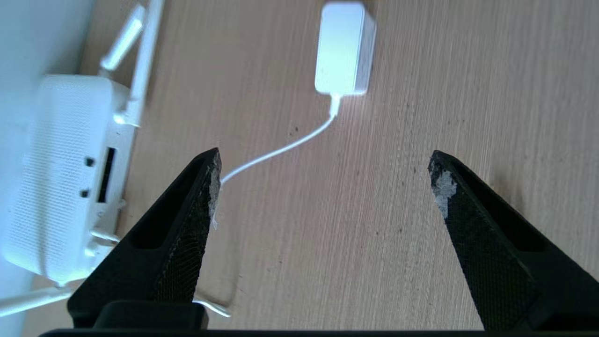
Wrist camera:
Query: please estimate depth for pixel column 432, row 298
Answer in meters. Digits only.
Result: 0.210
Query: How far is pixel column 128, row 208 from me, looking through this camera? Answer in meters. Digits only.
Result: 0.316
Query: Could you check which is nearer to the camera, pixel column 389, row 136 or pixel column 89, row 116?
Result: pixel column 389, row 136
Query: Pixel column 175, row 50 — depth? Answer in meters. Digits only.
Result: 0.310
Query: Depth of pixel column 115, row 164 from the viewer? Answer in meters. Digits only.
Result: 0.306
